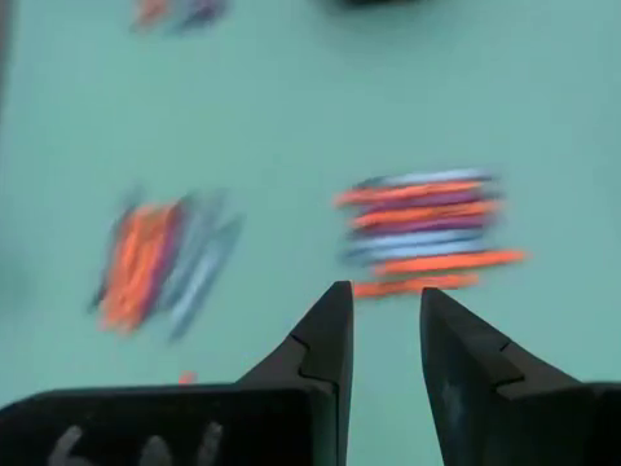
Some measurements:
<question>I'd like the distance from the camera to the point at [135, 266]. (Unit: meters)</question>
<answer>0.316</answer>
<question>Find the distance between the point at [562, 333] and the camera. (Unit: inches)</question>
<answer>9.3</answer>
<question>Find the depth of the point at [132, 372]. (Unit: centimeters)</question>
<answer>29.9</answer>
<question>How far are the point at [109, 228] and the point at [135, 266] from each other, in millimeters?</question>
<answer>43</answer>
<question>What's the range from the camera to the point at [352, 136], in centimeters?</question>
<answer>30.9</answer>
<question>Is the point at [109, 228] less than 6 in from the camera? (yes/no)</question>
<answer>No.</answer>
